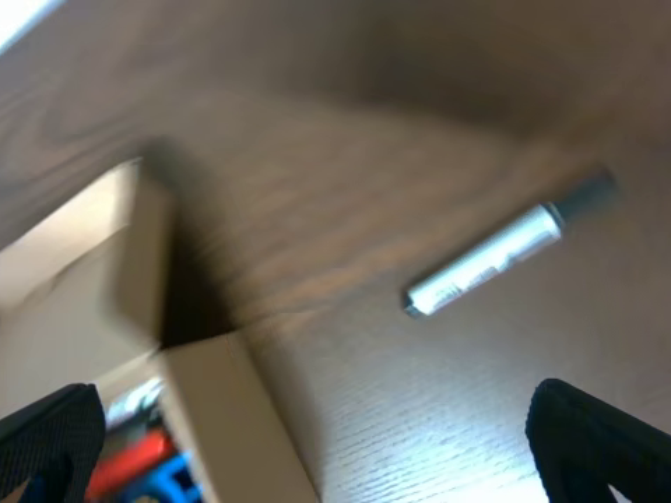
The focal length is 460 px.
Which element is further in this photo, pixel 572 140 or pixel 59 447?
pixel 572 140

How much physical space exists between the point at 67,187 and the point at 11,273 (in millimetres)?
83

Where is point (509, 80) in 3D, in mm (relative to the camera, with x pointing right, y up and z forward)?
(109, 108, 289)

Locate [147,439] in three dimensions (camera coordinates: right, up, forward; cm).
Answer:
(-13.7, -13.7, 32.1)

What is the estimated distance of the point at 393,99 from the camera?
0.31 metres

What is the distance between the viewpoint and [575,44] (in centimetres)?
28.1

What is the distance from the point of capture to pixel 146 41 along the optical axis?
0.36 m

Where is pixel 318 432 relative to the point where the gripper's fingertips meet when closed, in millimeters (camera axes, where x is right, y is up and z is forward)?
(-7, -90, 217)

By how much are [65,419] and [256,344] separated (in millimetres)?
248

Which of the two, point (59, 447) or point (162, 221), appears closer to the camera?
point (59, 447)

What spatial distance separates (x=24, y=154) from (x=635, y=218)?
473mm

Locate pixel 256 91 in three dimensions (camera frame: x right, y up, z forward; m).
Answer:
(-0.059, 0.119, 0.334)

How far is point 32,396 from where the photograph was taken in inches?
10.36

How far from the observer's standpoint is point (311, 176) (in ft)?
1.05

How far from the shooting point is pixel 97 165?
14.50 inches

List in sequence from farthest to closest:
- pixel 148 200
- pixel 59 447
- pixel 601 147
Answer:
pixel 148 200 → pixel 601 147 → pixel 59 447

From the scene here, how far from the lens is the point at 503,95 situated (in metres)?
0.29

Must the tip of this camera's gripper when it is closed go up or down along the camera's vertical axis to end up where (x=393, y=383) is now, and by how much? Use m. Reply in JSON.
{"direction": "down", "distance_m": 0.052}

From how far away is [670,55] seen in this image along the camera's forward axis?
26.8 centimetres

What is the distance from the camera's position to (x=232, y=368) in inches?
11.48

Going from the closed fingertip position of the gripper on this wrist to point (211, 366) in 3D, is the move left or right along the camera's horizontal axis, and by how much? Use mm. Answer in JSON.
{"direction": "left", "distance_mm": 70}

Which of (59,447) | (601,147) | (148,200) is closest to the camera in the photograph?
(59,447)

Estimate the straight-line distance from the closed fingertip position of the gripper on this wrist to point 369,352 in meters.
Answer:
0.21

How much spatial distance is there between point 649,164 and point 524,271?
91 millimetres

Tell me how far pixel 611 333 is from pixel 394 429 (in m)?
0.14

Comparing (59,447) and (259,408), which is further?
(259,408)

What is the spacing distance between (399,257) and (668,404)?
171 millimetres
